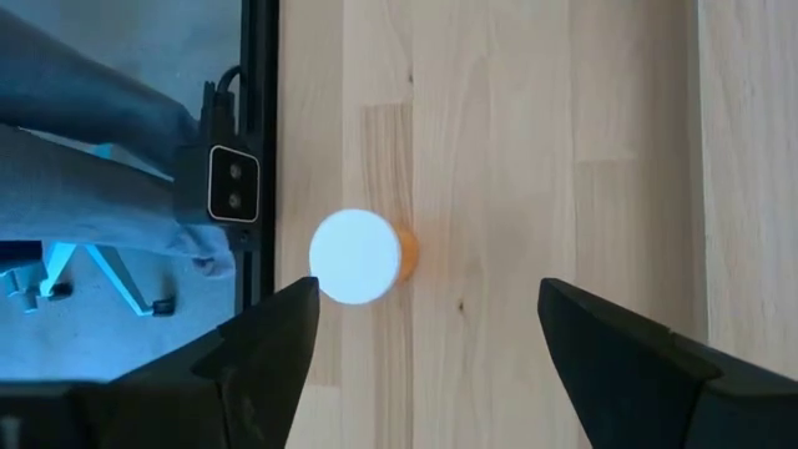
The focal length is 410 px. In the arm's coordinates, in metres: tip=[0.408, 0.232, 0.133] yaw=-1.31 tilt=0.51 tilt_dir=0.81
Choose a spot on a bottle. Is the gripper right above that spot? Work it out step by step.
Bottle: pixel (362, 255)
Where the gripper would land: (483, 270)
Gap right in the image ≈ -0.050 m
Gap up in the image ≈ 0.010 m
Image right, in the arm's axes = (cos(yaw), sin(yaw)) = (cos(-1.31), sin(-1.31)) = (0.258, -0.966)
Image up, in the arm's axes = (-sin(yaw), cos(yaw)) = (0.966, 0.258)
Move = gap right · image right + gap up · image up = -0.050 · (0.258, -0.966) + 0.010 · (0.966, 0.258) = (-0.003, 0.051) m
New position = tip + move = (0.408, 0.232) + (-0.003, 0.051) = (0.405, 0.283) m
Length of the move = √((-0.003)² + 0.051²) = 0.051 m
Lined up (within 0.02 m)? 0.051 ≥ 0.02, so no
